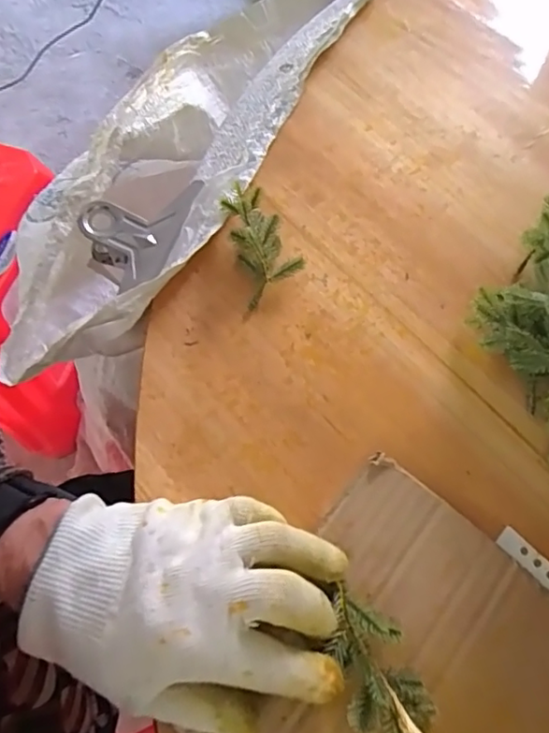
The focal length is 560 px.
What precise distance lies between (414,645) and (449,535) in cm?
5.7

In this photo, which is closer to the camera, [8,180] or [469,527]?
[469,527]

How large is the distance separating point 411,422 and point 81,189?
0.878 feet

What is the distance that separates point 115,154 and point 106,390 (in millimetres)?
264

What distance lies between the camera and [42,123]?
1.369 m

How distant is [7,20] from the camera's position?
1.444 m

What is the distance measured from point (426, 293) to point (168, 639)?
0.257m

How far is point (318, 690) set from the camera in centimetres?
27.7

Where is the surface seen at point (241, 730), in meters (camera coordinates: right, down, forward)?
(-0.014, 0.158, 0.275)

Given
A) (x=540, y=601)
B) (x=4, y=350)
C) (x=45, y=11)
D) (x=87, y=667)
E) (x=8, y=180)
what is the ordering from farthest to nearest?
(x=45, y=11), (x=8, y=180), (x=4, y=350), (x=540, y=601), (x=87, y=667)

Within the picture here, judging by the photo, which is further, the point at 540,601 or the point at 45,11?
the point at 45,11

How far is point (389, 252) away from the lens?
1.293 feet

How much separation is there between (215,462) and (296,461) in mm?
47

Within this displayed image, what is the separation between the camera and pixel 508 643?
0.306 metres

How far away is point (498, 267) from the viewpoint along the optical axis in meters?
0.391

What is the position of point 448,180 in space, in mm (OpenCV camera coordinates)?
(139, -149, 422)

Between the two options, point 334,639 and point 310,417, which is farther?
point 310,417

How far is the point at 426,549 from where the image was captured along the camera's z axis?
1.047 ft

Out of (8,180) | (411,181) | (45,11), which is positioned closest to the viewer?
(411,181)

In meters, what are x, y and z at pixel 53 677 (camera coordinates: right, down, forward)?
(-0.147, 0.202, 0.411)

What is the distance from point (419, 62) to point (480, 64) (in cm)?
5.7

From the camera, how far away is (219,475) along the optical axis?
13.15 inches

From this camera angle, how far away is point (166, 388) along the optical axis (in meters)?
0.352
